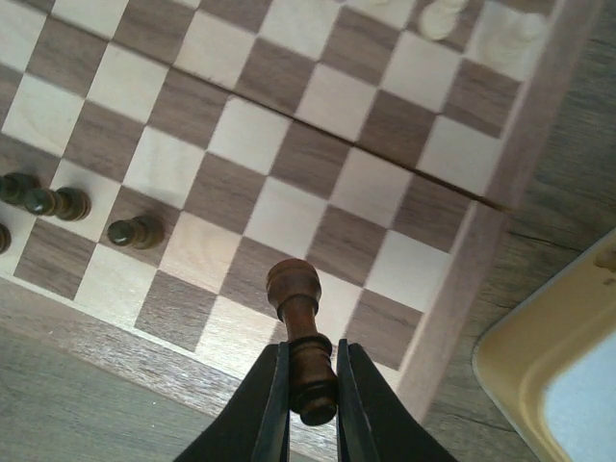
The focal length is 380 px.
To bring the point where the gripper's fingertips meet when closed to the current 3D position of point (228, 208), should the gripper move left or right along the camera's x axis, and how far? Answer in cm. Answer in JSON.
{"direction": "left", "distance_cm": 3.8}

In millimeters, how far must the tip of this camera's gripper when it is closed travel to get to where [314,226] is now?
87

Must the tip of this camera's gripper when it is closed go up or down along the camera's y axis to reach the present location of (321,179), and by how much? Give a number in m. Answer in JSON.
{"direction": "up", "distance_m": 0.058}

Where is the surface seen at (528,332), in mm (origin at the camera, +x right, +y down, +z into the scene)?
(104, 48, 174)

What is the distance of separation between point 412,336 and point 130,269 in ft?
0.445

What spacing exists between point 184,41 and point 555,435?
0.241 meters

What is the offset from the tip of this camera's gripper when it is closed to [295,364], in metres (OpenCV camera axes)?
(-0.004, -0.004, -0.009)

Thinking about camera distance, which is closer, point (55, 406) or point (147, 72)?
point (147, 72)

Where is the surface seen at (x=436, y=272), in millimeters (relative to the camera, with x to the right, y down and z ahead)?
(61, 20, 175)

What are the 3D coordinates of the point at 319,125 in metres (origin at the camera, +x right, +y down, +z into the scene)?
(0.006, -0.049, 0.174)

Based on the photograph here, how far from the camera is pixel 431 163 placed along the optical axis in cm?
17.4

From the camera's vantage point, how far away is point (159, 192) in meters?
0.174

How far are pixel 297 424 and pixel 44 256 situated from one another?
0.143 m

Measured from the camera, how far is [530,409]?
0.494ft

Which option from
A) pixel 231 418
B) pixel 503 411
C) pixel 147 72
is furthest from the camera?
pixel 503 411

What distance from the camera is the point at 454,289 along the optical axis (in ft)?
0.575

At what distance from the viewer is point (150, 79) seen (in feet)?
0.567

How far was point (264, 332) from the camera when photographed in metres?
0.176

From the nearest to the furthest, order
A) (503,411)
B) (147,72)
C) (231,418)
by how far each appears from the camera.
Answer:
1. (231,418)
2. (147,72)
3. (503,411)

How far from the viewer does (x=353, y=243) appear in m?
0.175

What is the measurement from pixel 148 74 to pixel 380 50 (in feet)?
0.356

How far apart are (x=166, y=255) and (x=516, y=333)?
172 millimetres

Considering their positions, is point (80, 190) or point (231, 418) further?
point (80, 190)

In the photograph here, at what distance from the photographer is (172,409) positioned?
0.659 feet

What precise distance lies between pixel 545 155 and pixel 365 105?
0.106m

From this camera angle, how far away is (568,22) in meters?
0.175
